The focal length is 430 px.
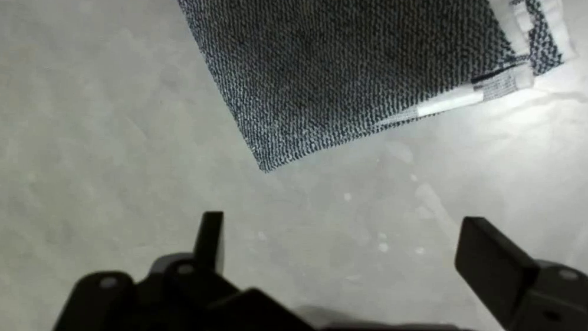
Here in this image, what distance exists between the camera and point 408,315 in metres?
0.39

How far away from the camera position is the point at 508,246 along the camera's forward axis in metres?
0.14

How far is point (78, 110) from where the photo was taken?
418mm

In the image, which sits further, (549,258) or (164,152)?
(164,152)

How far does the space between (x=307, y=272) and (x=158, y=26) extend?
0.836ft

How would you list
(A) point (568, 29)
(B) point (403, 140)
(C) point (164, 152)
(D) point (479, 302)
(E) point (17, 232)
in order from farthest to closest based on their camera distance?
1. (E) point (17, 232)
2. (C) point (164, 152)
3. (D) point (479, 302)
4. (B) point (403, 140)
5. (A) point (568, 29)

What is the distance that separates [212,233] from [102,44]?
316 mm

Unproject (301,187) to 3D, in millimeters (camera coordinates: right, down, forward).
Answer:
(6, 19, 374)

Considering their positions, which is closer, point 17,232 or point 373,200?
point 373,200

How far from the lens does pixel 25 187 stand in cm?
48.4

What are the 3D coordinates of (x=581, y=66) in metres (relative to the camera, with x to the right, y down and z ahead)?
(0.179, -0.061, 0.285)

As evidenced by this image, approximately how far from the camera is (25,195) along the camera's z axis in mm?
490

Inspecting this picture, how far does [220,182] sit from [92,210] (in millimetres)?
172

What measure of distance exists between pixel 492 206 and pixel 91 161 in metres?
0.38

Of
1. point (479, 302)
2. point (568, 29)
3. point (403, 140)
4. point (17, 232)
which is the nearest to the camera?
point (568, 29)

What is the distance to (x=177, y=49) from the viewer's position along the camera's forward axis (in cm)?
36.2

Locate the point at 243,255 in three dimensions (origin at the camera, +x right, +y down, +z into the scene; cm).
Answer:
(-5.0, 8.9, 42.1)

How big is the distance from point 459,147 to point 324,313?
0.20 metres

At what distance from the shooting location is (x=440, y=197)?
0.34 meters

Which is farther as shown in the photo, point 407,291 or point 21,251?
point 21,251

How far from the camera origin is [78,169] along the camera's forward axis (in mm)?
448

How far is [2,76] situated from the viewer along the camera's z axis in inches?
17.09
